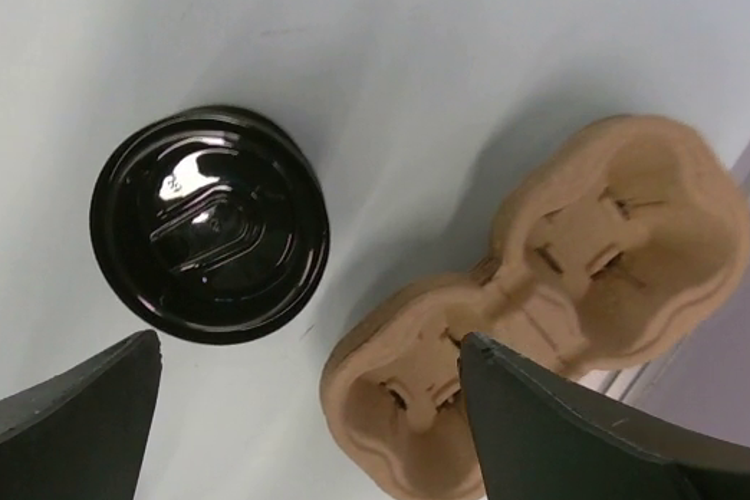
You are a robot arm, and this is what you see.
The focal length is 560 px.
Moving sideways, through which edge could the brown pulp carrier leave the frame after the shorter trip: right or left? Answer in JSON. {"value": "right"}
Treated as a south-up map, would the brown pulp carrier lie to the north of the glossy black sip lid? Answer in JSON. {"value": "yes"}
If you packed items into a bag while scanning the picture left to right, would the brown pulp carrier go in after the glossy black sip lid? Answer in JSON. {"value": "yes"}
